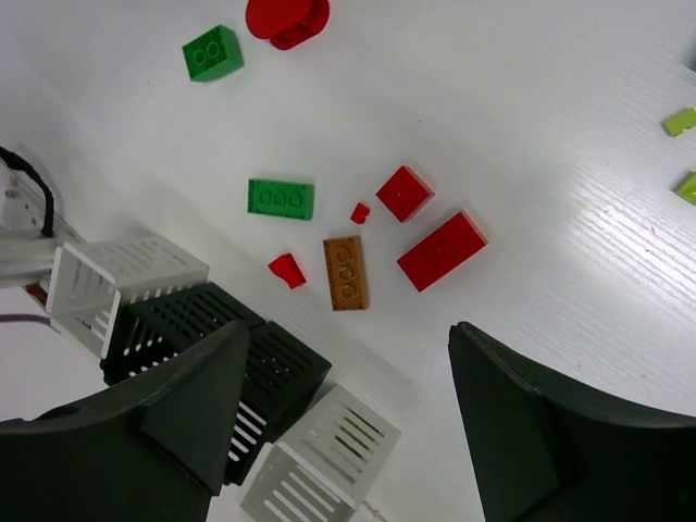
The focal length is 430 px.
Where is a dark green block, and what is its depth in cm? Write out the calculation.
Pixel: (213, 57)
Edges: (187, 65), (239, 42)
Size in pixels = √((239 − 187)² + (65 − 42)²) = 57 px
Real size ≈ 5.2 cm
Distance from the camera = focal length × real size / size in pixels = 430 × 5.2 / 57 = 39.2 cm
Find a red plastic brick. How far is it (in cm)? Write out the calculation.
Pixel: (455, 241)
Edges: (408, 276), (475, 227)
Size in pixels = √((475 − 408)² + (276 − 227)²) = 83 px
Real size ≈ 6.3 cm
Distance from the camera = focal length × real size / size in pixels = 430 × 6.3 / 83 = 32.6 cm
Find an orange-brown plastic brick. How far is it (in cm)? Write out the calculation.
Pixel: (342, 250)
Edges: (341, 238), (351, 310)
Size in pixels = √((351 − 341)² + (310 − 238)²) = 73 px
Real size ≈ 6.3 cm
Distance from the camera = focal length × real size / size in pixels = 430 × 6.3 / 73 = 37.1 cm
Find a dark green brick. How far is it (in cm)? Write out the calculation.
Pixel: (272, 198)
Edges: (278, 216), (282, 181)
Size in pixels = √((282 − 278)² + (216 − 181)²) = 35 px
Real size ≈ 3.1 cm
Distance from the camera = focal length × real size / size in pixels = 430 × 3.1 / 35 = 38.1 cm
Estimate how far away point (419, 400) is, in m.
0.372
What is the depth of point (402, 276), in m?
0.360
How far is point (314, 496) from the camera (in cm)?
37.4
